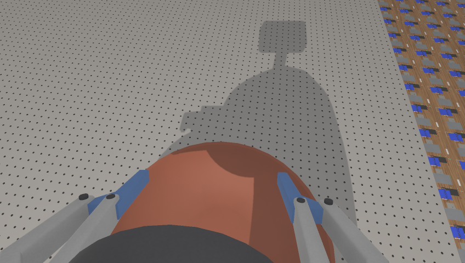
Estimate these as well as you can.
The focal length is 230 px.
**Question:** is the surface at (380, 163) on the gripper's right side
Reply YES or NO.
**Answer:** YES

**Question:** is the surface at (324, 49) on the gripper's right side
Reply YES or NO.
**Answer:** YES

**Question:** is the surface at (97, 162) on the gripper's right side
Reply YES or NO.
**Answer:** NO

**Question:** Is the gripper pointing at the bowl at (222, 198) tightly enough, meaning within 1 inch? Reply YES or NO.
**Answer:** NO

